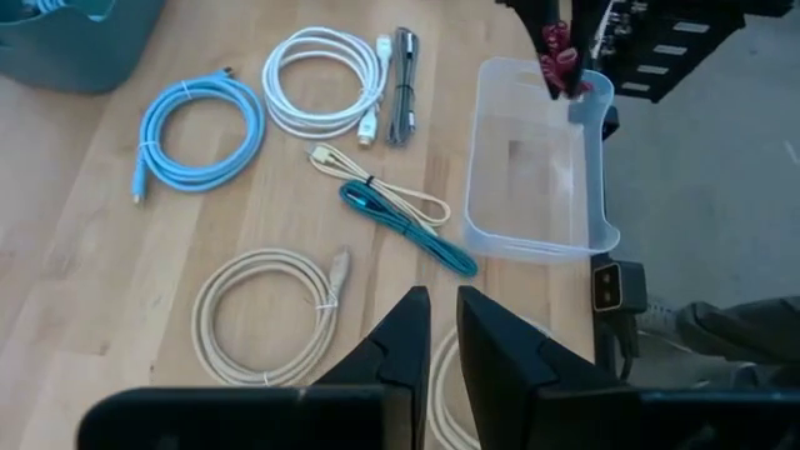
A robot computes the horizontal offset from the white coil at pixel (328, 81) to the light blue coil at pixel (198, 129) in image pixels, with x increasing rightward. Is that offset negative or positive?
negative
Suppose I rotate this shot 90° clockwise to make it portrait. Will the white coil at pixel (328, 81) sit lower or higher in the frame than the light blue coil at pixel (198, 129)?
lower
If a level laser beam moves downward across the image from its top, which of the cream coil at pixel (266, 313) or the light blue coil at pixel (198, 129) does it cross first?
the light blue coil
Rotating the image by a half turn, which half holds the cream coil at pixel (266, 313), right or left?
right
